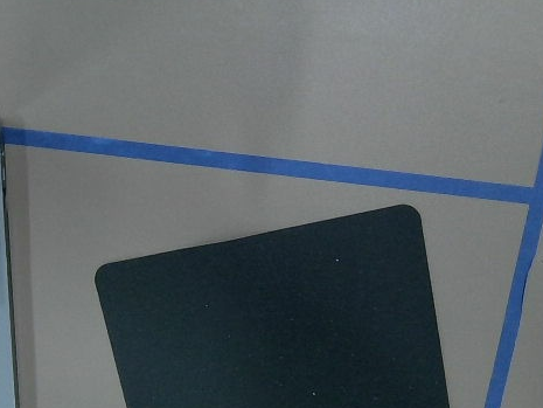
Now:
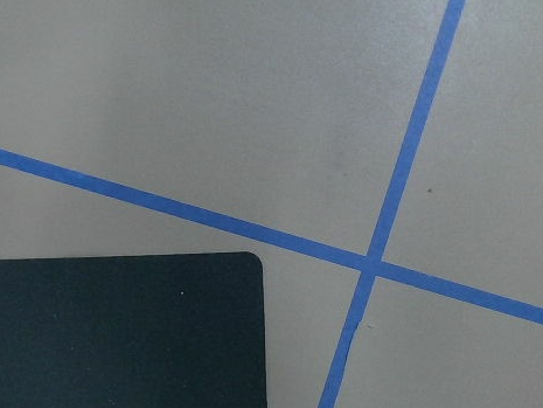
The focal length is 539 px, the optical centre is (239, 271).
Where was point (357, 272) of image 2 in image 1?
[525, 206]
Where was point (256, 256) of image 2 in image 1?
[412, 208]
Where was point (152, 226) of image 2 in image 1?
[294, 194]
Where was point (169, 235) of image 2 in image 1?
[315, 201]
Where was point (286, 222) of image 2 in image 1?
[441, 165]
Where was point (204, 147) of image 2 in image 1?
[340, 98]
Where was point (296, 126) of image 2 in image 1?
[440, 56]
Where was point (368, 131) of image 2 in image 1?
[522, 47]
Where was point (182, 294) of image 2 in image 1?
[337, 261]
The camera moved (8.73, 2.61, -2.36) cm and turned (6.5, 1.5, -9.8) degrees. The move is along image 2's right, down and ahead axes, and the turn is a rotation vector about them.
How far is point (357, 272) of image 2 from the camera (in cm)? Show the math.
Match in image 1: (525, 206)
Lens distortion: small
With the camera's turn undone = (525, 206) rotated by (-6.5, -1.5, 9.8) degrees = (508, 315)
Disparity in x = 508 - 357 = 151 px
Pixels from centre = 508 - 239 = 269 px
Depth = (focal length × move right - pixels from centre × move ahead) / disparity = (539 × 8.73 - 269 × (-2.36)) / 151 = (4705.47 - (-634.84)) / 151 = 5340.31 / 151 = 35.4 cm
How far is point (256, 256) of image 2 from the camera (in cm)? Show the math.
Match in image 1: (412, 208)
Lens distortion: small
With the camera's turn undone = (412, 208) rotated by (-6.5, -1.5, 9.8) degrees = (399, 298)
Disparity in x = 399 - 256 = 143 px
Pixels from centre = 399 - 239 = 160 px
Depth = (focal length × move right - pixels from centre × move ahead) / disparity = (539 × 8.73 - 160 × (-2.36)) / 143 = (4705.47 - (-377.6)) / 143 = 5083.07 / 143 = 35.5 cm
